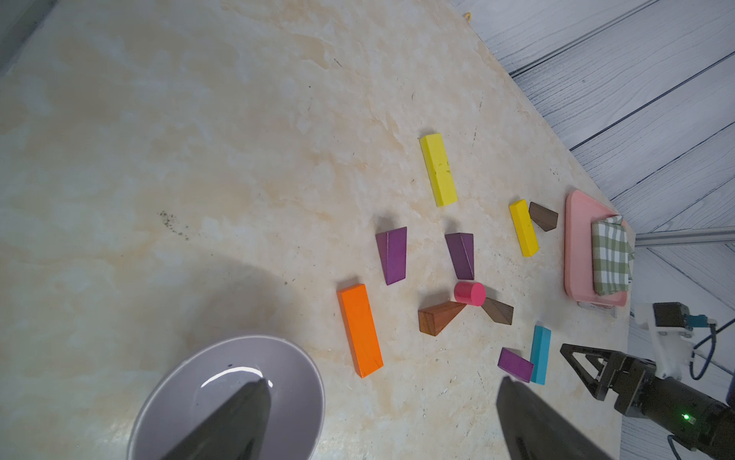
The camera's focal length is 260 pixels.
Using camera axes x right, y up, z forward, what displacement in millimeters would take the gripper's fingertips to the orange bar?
(-24, -2, 178)
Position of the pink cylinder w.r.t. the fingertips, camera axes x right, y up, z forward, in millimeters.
(123, -9, 249)
